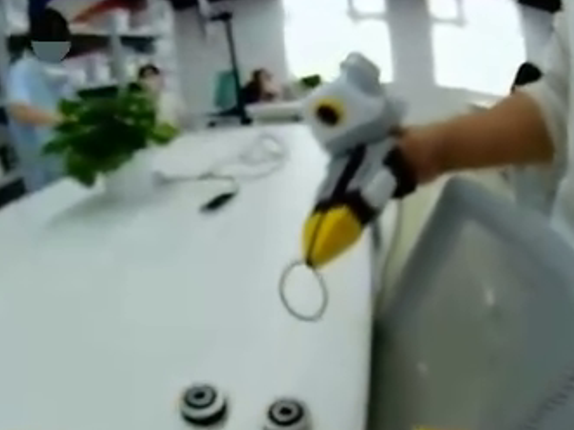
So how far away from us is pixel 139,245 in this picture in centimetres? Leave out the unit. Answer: 64.0
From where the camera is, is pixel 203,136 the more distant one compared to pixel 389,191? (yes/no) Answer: yes
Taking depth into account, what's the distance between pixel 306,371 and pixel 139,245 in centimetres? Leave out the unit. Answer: 42.9
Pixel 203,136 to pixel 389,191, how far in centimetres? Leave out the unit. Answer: 169.4
